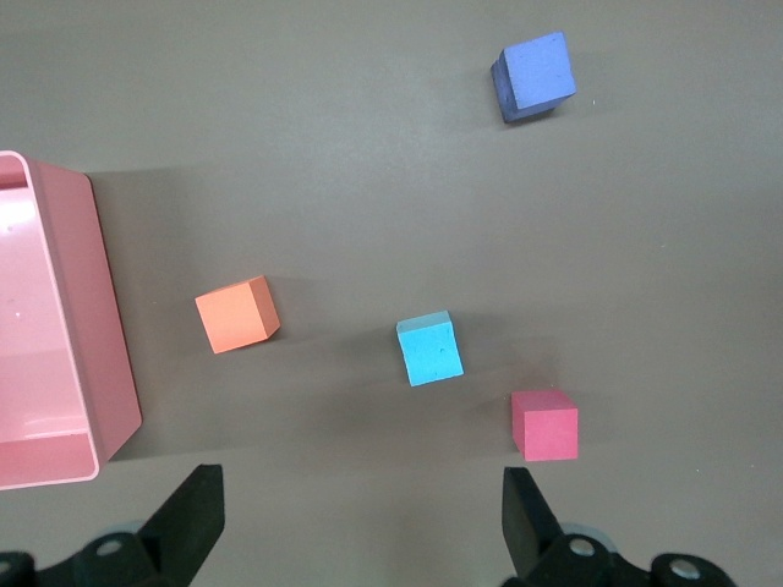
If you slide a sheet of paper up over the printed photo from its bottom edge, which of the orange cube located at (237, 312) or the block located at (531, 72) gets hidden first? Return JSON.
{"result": "the orange cube"}
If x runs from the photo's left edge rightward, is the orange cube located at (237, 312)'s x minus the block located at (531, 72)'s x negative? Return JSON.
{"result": "yes"}
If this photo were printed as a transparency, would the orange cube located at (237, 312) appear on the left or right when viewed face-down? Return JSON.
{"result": "right"}
